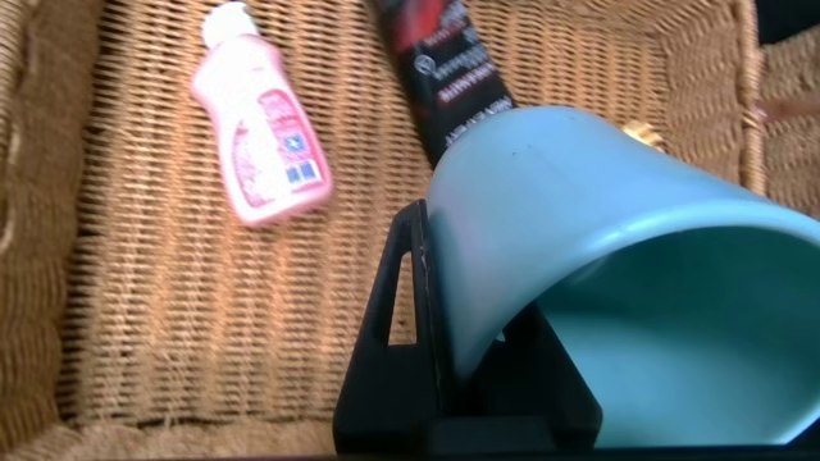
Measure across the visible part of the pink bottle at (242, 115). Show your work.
Real span ≈ 4.4 cm
Edges: (213, 125), (296, 97)
Apparent span = √((296 - 213)² + (125 - 97)²) = 88 px
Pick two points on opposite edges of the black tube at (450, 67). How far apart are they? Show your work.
Real span ≈ 5.6 cm
Edges: (402, 84), (488, 54)
Apparent span = √((488 - 402)² + (84 - 54)²) = 91 px
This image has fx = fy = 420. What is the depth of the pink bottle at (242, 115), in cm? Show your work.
Depth = focal length · real span / apparent span = 420 · 4.4 / 88 = 21.0 cm
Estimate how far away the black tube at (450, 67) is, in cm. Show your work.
Depth = focal length · real span / apparent span = 420 · 5.6 / 91 = 25.8 cm
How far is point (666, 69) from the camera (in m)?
0.325
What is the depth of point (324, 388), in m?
0.238
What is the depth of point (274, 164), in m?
0.210
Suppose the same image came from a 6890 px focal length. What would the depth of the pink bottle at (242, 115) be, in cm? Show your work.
Depth = focal length · real span / apparent span = 6890 · 4.4 / 88 = 344.5 cm
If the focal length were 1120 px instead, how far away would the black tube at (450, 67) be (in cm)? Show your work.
Depth = focal length · real span / apparent span = 1120 · 5.6 / 91 = 68.9 cm
